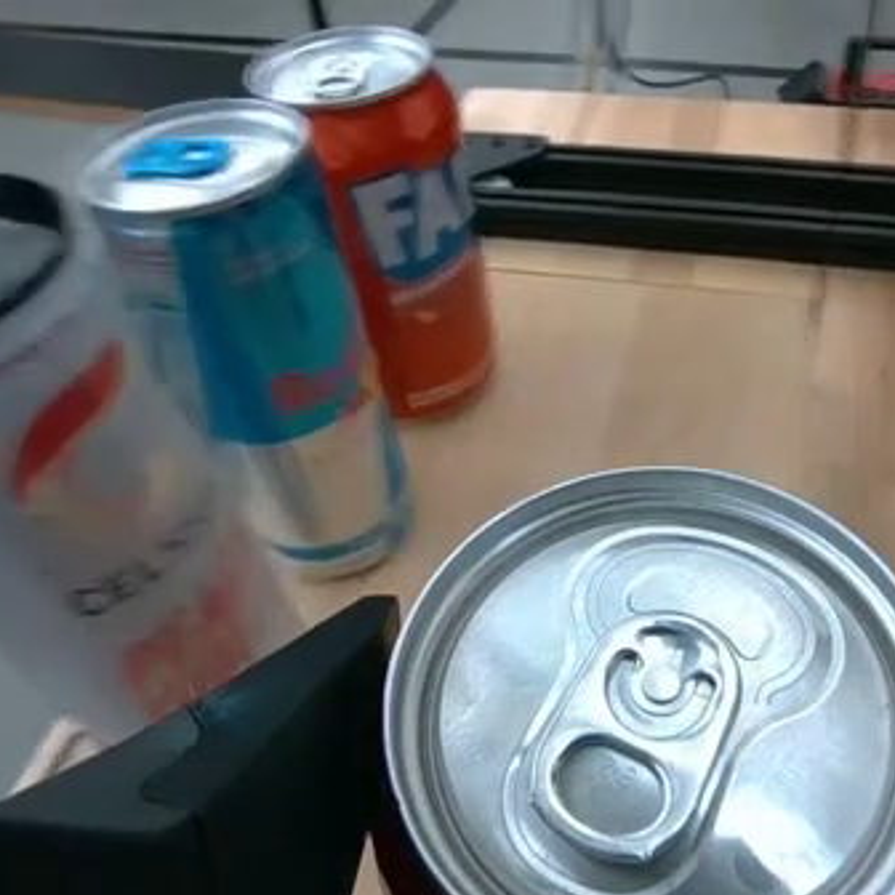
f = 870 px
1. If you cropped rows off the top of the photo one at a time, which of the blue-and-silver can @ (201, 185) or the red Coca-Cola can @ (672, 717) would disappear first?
The blue-and-silver can
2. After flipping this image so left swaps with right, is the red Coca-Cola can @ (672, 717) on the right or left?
Left
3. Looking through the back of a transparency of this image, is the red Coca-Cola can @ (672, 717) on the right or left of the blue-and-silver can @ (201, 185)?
Left
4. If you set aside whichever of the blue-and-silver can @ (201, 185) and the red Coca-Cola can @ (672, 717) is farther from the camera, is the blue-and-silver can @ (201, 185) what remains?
No
